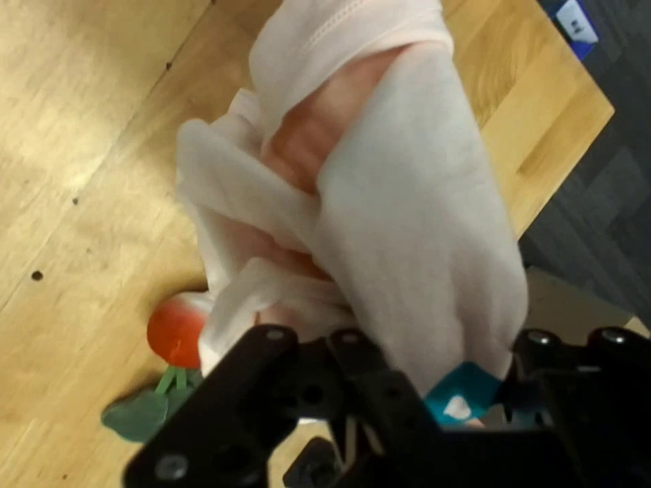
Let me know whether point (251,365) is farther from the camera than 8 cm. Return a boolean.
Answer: true
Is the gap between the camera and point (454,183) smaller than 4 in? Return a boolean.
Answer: false
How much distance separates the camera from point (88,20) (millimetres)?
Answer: Roughly 405 mm.
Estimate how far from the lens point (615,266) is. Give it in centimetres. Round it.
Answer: Its depth is about 204 cm.
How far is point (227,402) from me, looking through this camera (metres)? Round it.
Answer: It's 0.10 m away.
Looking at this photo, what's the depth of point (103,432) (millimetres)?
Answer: About 526 mm from the camera.
